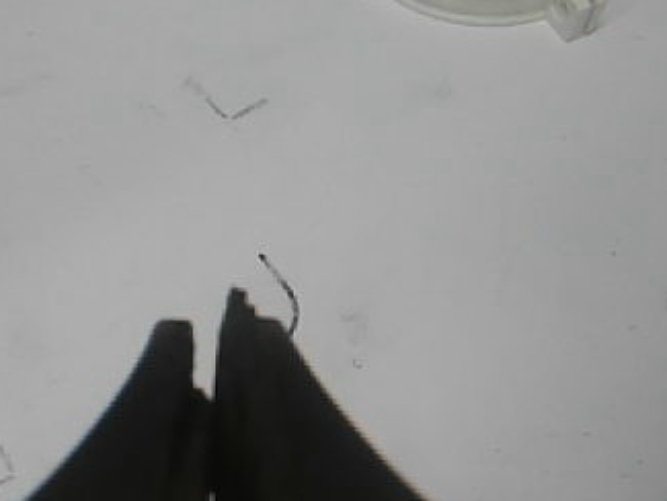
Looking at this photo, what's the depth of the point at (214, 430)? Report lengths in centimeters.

11.6 cm.

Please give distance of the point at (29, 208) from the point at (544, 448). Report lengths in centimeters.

20.1 cm.

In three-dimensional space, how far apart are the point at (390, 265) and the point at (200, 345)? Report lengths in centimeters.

7.6 cm.

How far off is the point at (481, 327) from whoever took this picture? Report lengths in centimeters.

36.6 cm.

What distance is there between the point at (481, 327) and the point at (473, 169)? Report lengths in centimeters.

6.6 cm.

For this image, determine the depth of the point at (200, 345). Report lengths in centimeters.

35.7 cm.

